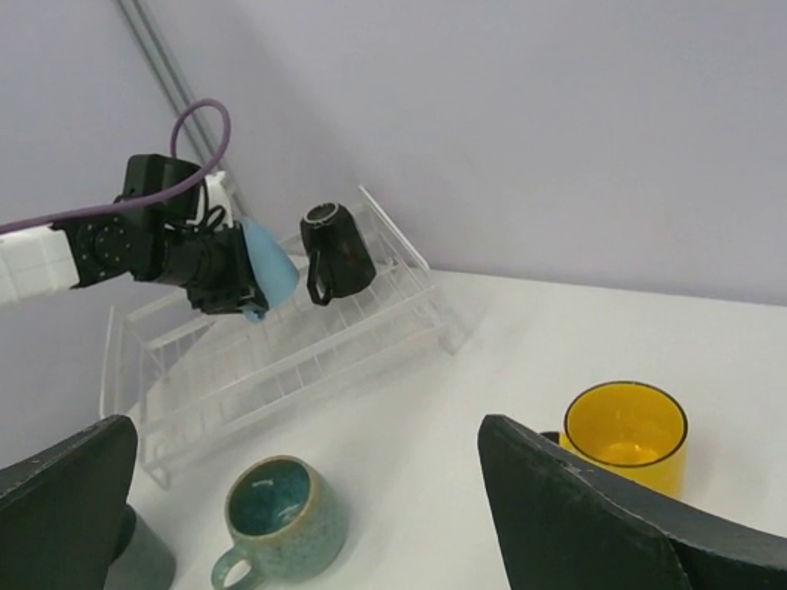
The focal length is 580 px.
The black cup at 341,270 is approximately 7.3cm in width.
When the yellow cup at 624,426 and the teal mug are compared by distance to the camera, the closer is the yellow cup.
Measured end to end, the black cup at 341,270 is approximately 12.4cm.
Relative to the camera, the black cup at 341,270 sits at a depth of 76.4cm.
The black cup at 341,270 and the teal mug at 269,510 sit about 32.6cm from each other.
